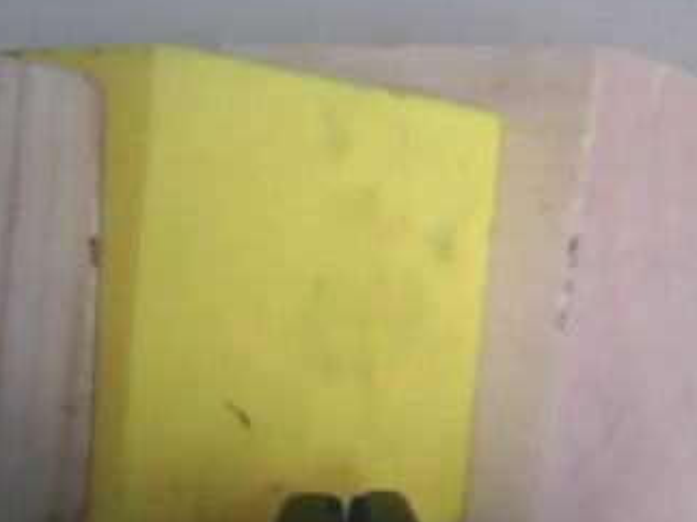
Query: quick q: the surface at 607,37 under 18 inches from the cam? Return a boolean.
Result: True
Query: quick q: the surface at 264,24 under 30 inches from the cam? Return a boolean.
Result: True
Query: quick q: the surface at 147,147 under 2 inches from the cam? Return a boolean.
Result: False
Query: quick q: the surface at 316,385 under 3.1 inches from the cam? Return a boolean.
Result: False
